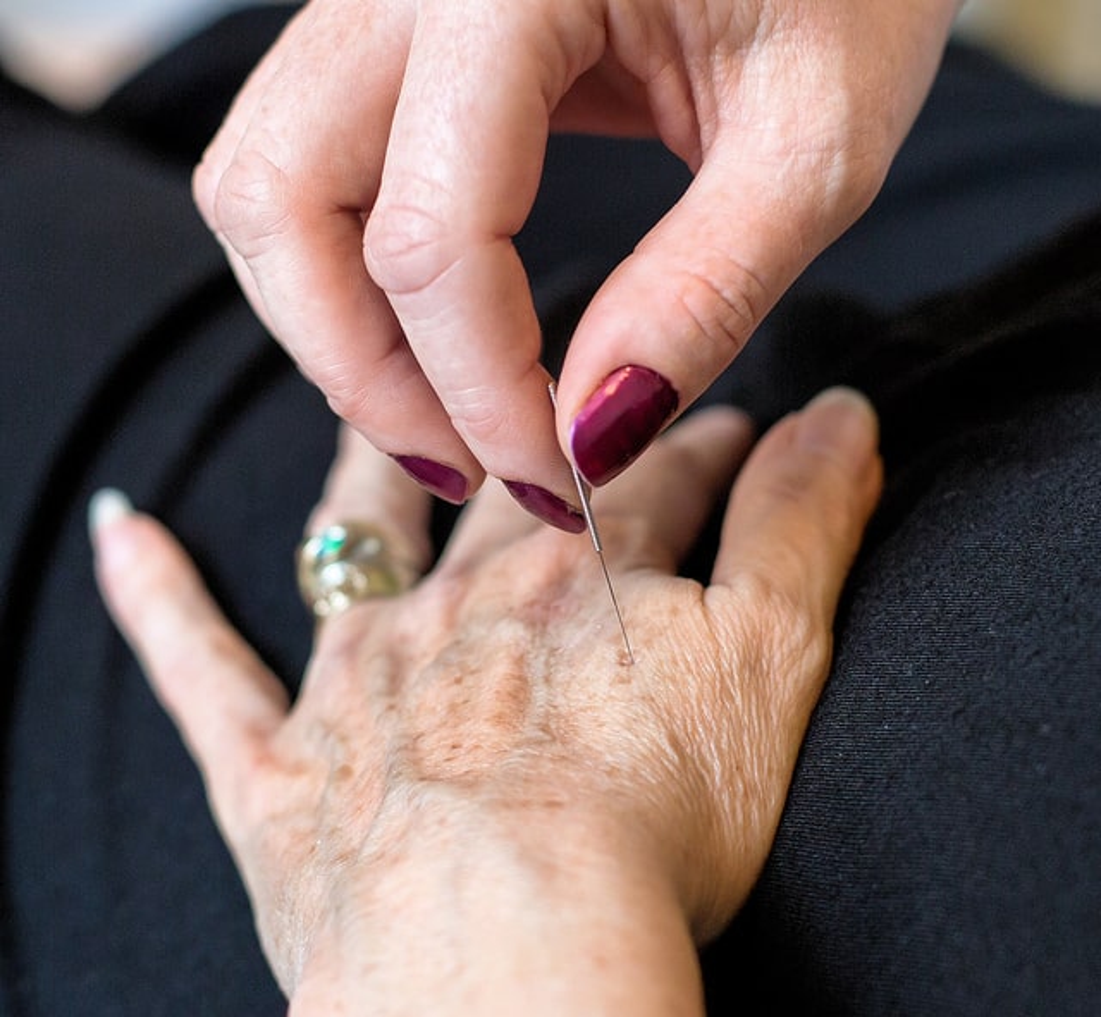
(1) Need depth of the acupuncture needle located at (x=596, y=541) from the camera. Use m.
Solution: 0.259 meters
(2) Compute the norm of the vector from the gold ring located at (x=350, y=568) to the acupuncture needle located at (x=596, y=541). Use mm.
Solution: 58 millimeters
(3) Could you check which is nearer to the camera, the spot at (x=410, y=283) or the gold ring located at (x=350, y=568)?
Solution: the spot at (x=410, y=283)
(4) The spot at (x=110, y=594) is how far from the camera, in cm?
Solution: 31.1 centimeters
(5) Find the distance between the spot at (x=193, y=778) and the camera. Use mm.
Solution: 295 millimeters
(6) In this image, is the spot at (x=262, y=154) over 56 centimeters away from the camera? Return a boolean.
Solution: false
